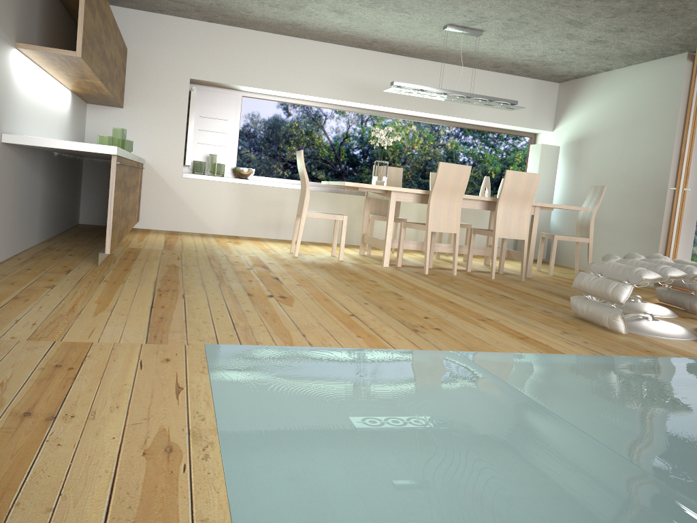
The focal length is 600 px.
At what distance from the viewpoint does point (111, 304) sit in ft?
9.66

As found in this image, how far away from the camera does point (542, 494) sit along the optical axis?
1422mm

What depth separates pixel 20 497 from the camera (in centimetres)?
118

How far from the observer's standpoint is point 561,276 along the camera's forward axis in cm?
648

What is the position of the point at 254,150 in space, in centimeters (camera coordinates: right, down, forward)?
(-120, -118, 770)

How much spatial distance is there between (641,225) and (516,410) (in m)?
5.39

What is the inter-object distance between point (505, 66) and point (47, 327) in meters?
6.64

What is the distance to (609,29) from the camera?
573cm

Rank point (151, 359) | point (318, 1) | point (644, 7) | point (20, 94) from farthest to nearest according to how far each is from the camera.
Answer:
point (318, 1), point (644, 7), point (20, 94), point (151, 359)

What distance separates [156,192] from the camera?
23.1 ft

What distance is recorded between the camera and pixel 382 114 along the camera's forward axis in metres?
8.08

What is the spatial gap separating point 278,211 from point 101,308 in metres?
4.66

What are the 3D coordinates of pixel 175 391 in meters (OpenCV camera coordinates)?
(-0.53, 0.45, 1.86)

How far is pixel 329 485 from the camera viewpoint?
53.5 inches

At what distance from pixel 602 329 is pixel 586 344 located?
0.57 meters

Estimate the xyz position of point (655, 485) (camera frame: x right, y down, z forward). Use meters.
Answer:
(0.78, 0.62, 1.54)

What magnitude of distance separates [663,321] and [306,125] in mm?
5199

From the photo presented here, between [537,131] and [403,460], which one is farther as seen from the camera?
[537,131]

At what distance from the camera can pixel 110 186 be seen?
400cm

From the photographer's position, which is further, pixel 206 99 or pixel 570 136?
pixel 570 136

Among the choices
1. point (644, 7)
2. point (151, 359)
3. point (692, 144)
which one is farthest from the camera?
point (692, 144)

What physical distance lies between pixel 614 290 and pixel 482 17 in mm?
3314

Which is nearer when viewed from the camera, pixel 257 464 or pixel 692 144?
pixel 257 464
